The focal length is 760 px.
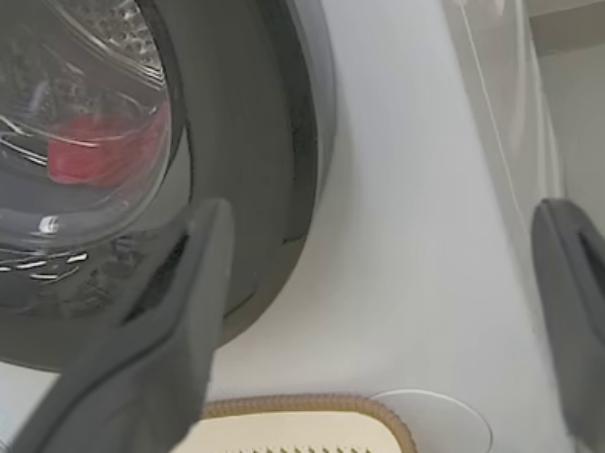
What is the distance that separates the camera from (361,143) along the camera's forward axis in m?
0.46

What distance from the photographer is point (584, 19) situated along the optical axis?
119.9 centimetres

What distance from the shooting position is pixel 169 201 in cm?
50.8

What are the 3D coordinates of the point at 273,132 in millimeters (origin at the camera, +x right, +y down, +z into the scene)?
(-16, -51, 407)

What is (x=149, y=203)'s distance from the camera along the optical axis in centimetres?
53.8

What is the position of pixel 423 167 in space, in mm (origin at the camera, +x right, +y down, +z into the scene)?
(73, -36, 457)

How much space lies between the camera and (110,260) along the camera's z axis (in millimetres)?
559

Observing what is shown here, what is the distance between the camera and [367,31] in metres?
0.41

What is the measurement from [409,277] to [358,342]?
0.260ft

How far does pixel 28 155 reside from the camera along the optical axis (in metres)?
0.64

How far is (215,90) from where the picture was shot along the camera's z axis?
0.41 m

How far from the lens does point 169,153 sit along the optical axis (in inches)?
19.75

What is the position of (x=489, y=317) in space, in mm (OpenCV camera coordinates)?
(128, 63, 520)
